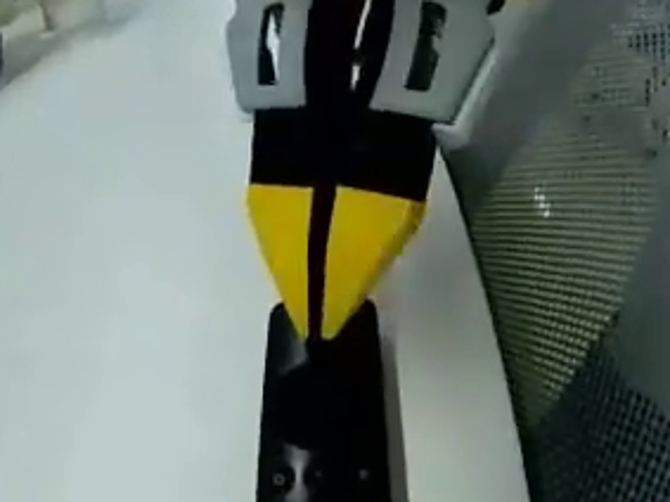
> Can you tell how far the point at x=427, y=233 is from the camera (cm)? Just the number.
22.9
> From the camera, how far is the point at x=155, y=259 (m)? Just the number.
0.222
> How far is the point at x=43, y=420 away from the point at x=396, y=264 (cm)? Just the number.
15.8
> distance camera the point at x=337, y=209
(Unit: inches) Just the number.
5.8
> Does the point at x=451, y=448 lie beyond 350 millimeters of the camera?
No
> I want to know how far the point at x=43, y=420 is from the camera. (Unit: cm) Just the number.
16.1
